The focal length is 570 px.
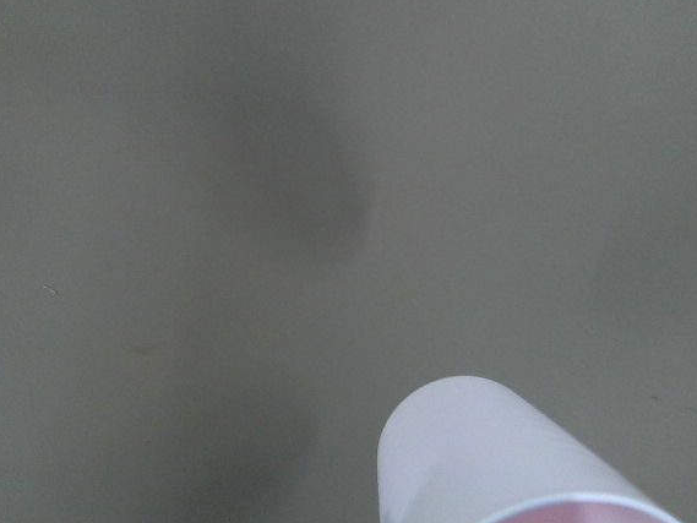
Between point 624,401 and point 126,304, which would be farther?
point 624,401

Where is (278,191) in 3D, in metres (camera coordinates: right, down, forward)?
(-0.038, -0.038, 0.312)

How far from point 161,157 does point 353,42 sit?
0.119m

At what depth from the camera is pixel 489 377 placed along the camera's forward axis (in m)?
0.336

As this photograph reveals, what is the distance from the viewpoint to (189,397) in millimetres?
328

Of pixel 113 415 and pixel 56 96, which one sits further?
pixel 113 415

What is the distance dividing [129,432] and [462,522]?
10.20 inches

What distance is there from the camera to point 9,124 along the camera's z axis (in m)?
0.299

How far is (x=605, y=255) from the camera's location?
1.073 feet

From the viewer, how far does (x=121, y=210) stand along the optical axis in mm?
309

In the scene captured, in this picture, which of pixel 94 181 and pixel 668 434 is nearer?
pixel 94 181

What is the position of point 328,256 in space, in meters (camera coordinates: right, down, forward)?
(-0.011, -0.003, 0.319)

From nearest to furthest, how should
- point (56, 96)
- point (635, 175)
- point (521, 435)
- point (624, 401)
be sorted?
point (521, 435)
point (56, 96)
point (635, 175)
point (624, 401)

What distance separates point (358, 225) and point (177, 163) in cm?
10.4

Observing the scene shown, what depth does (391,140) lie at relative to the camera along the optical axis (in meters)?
0.311

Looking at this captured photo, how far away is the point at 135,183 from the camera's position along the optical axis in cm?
30.7

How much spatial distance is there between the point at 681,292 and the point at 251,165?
0.258m

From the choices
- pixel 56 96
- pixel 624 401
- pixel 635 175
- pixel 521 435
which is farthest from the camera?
pixel 624 401

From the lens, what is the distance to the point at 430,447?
0.517ft

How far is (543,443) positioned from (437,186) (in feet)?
0.545

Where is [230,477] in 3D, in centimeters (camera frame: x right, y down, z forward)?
(-7.0, 12.8, 33.8)

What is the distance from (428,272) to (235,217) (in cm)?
11.2

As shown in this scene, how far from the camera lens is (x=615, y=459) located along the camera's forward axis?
0.348 meters
